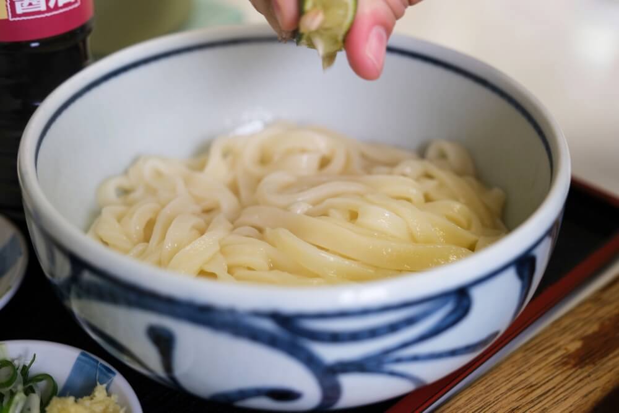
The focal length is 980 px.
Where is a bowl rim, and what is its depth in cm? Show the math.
Pixel: (285, 292)
Endpoints: (21, 184), (560, 210)
Size in pixels = sqrt((560 - 21)**2 + (210 - 184)**2) = 540 px
Real size ~ 17.5 cm
Depth = focal length * real size / size in pixels = 980 * 17.5 / 540 = 31.8 cm
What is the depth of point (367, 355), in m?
0.311
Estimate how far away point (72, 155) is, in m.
0.417
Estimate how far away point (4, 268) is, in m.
0.427
